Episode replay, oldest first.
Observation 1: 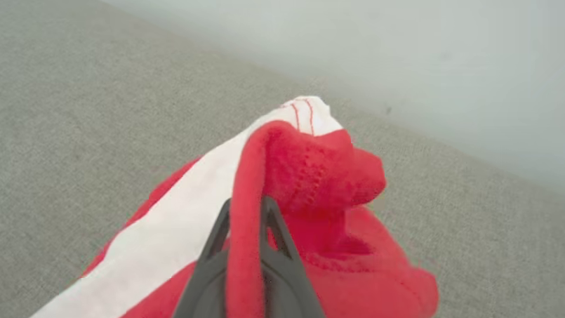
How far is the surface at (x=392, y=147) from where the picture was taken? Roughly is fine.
roughly 11 inches

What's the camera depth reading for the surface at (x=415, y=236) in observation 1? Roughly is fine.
roughly 8 inches

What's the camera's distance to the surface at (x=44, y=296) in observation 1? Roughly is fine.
roughly 6 inches

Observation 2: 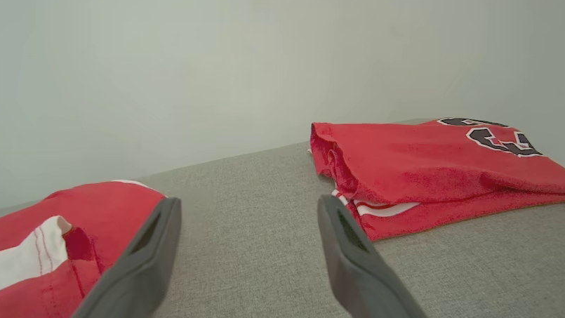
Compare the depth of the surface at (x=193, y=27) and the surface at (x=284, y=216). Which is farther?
the surface at (x=193, y=27)

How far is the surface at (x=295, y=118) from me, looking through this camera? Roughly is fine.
roughly 24 inches

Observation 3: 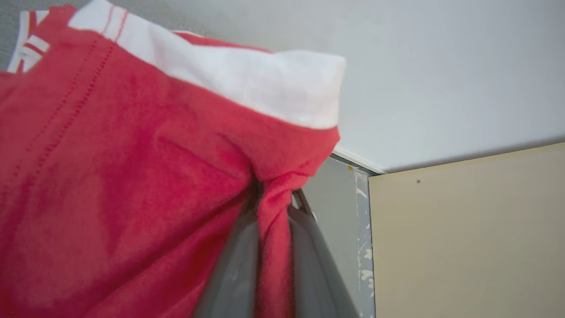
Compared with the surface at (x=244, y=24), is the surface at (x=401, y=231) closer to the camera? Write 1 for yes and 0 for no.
0

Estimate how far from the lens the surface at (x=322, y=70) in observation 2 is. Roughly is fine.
roughly 23 inches

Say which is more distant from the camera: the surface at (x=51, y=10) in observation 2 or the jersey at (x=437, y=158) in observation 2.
the surface at (x=51, y=10) in observation 2

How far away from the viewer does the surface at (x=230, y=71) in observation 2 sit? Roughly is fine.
roughly 22 inches

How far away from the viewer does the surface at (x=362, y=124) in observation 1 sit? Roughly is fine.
roughly 11 inches

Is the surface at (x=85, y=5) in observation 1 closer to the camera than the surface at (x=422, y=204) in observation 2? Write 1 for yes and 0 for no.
0

